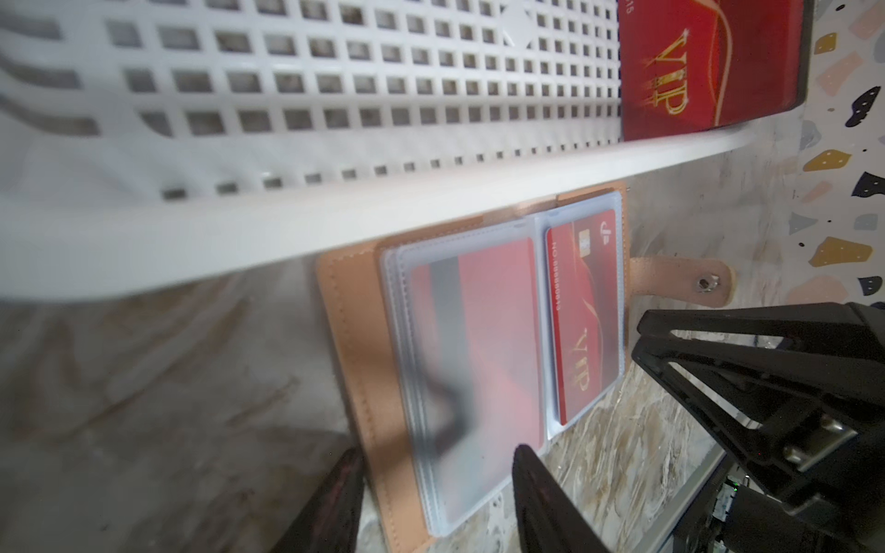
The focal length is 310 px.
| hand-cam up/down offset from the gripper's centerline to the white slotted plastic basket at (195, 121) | up by 0.088 meters |
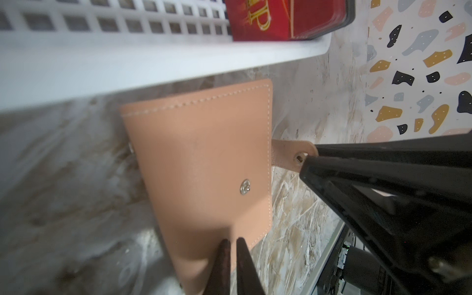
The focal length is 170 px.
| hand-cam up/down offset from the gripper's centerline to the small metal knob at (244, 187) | up by 0.028 meters |
